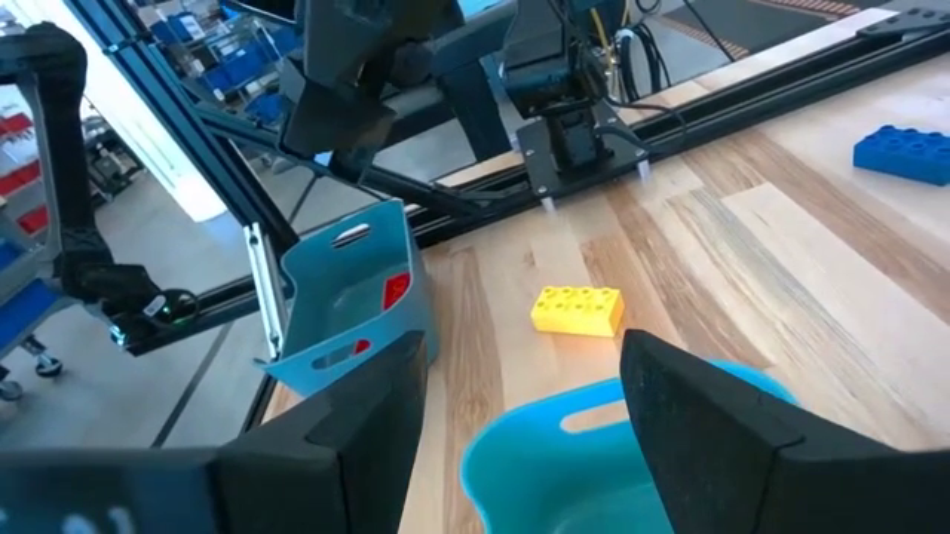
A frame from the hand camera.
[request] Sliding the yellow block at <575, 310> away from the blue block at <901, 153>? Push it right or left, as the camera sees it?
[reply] Left.
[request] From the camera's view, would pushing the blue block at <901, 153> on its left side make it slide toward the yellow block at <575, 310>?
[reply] No.
